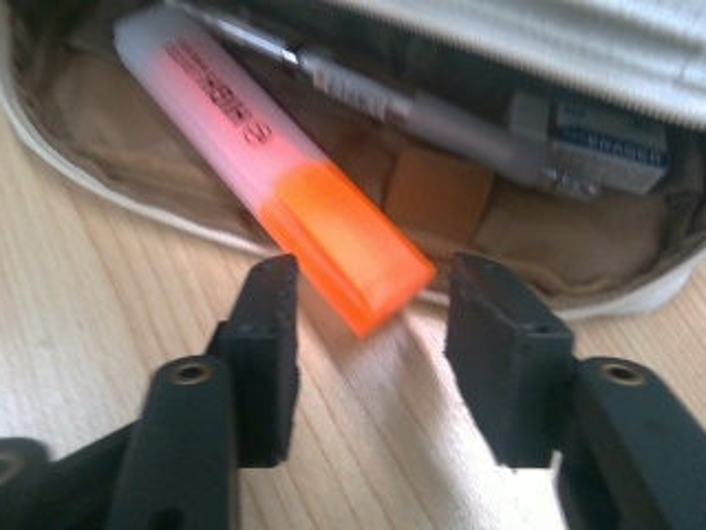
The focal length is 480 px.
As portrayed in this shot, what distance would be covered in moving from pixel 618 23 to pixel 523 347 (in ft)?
0.177

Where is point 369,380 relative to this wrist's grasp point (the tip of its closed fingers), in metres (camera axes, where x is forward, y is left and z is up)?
(0.012, 0.000, -0.024)

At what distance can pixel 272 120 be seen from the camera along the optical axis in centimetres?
12.8

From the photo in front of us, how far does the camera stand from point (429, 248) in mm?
136

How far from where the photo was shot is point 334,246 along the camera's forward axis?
0.098 metres

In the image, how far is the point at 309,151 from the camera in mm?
120

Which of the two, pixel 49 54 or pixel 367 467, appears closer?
pixel 367 467

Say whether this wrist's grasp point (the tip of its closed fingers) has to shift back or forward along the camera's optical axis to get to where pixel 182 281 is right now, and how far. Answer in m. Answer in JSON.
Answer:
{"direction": "forward", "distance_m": 0.021}

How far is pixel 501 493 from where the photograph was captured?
0.381 ft

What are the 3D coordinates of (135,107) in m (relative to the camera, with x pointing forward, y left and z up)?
(0.156, 0.073, 0.053)

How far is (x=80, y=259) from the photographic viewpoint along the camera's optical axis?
13.4 cm

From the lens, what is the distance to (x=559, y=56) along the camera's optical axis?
0.269ft

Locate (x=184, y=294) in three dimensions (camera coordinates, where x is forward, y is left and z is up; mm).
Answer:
(132, 47, -8)

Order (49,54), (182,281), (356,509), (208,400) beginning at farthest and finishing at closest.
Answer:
(49,54) > (182,281) > (356,509) > (208,400)

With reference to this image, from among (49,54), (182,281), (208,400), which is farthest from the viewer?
(49,54)

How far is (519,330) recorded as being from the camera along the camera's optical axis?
6.9 cm

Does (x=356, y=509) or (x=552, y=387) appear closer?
(x=552, y=387)

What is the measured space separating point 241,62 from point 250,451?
127 mm

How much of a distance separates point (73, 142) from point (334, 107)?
0.085m

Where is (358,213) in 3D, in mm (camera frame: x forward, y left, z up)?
(103, -1, 11)

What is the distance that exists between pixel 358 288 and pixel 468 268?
0.021 metres

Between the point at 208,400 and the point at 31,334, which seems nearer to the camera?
the point at 208,400

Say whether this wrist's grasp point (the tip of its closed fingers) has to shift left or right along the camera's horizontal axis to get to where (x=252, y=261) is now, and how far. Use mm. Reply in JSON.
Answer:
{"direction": "left", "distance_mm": 33}

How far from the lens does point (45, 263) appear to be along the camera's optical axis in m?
0.133

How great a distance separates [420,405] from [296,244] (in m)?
0.053

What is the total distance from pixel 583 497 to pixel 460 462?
5.7cm

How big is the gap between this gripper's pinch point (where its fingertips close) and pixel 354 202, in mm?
22
